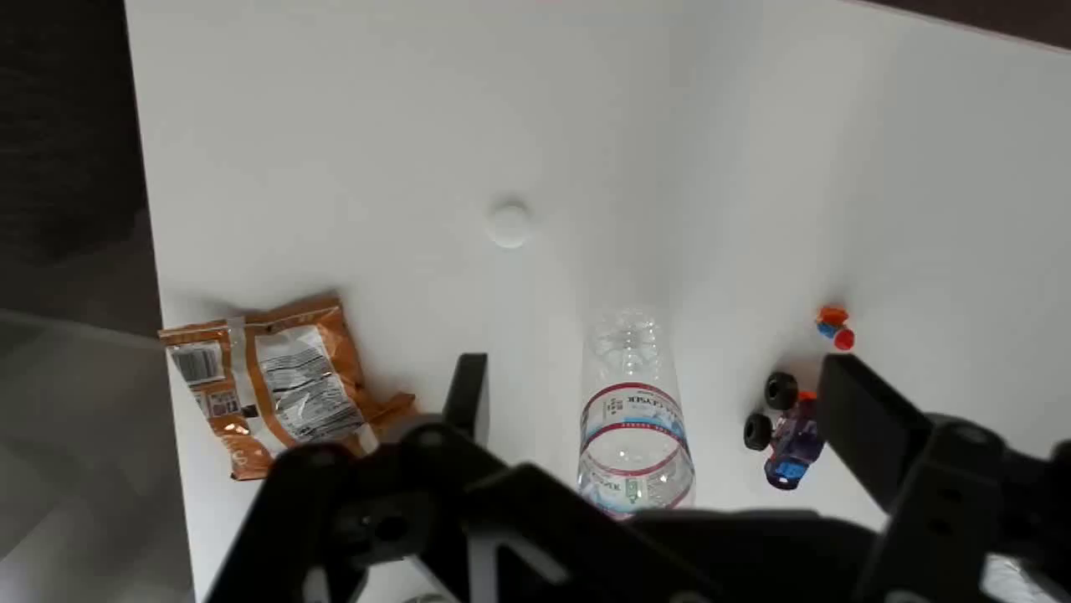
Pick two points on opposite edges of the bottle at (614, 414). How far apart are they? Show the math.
Physical span ≈ 5.7 cm
Edges: (580, 421), (678, 403)
Apparent span = √((678 − 580)² + (421 − 403)²) = 100 px
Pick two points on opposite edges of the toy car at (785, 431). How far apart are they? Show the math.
Physical span ≈ 6.9 cm
Edges: (765, 473), (805, 392)
Apparent span = √((805 − 765)² + (473 − 392)²) = 90 px
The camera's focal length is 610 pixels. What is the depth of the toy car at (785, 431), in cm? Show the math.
Distance = focal length × physical span / apparent span = 610 × 6.9 / 90 = 46.8 cm
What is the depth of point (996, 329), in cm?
42.0
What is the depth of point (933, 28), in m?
0.337
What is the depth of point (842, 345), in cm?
40.0
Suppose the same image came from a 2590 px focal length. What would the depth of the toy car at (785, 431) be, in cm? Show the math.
Distance = focal length × physical span / apparent span = 2590 × 6.9 / 90 = 198.6 cm
